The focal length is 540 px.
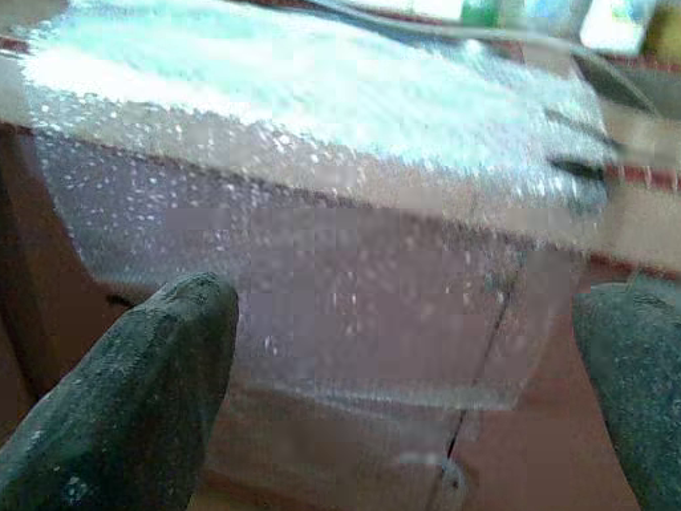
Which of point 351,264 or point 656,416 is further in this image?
point 351,264

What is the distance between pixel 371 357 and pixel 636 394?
466mm

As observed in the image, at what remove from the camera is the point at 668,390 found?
7.1 cm

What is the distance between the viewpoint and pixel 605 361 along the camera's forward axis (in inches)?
3.50

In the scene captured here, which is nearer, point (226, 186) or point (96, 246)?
point (226, 186)

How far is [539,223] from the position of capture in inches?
15.46

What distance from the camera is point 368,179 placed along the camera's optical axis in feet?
1.340

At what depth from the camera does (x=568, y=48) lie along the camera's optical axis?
2.409 ft

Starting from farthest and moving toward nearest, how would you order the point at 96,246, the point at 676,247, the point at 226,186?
1. the point at 96,246
2. the point at 226,186
3. the point at 676,247

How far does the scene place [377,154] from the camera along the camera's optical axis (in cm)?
39.4

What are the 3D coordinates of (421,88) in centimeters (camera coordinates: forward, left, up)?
(41.9, -6.3, 13.0)

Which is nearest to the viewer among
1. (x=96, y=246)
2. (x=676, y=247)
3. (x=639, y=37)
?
(x=676, y=247)

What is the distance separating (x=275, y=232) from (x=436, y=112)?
0.174m

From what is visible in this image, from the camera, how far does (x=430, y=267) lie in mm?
449

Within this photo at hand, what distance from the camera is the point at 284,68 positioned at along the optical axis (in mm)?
434

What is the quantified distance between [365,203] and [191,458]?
1.169ft

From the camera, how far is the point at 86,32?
1.519ft

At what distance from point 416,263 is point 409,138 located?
0.112 meters

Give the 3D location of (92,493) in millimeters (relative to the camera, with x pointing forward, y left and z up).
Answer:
(56, 26, -25)

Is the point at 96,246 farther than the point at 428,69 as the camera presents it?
Yes

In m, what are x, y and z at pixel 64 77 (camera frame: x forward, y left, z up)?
(0.438, 0.220, 0.142)

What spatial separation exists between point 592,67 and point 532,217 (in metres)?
0.474

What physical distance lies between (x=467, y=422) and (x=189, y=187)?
1.321ft
